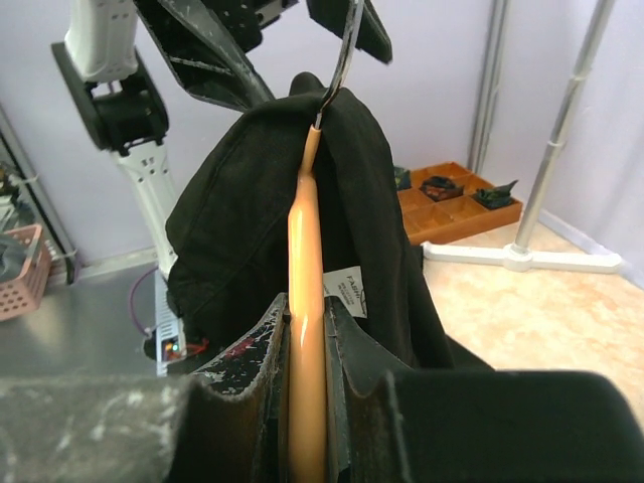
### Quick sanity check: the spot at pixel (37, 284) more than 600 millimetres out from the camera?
Yes

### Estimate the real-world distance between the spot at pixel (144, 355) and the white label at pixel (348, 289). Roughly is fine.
Approximately 597 millimetres

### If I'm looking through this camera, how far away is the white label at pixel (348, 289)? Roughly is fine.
Approximately 164 millimetres

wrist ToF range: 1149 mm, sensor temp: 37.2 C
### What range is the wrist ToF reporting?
1149 mm

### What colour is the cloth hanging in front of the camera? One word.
Black

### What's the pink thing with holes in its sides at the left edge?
A plastic basket

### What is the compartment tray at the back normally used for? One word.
Storage

